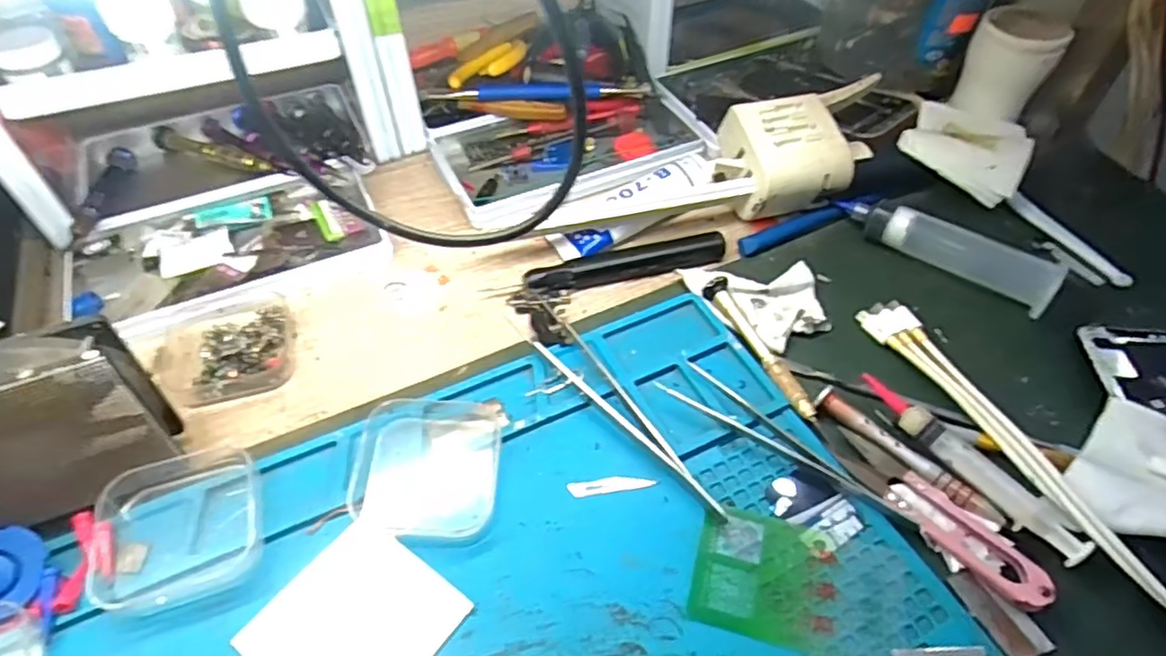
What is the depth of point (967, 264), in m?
0.384
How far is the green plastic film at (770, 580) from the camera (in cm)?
28.1
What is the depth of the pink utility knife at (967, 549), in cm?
28.6
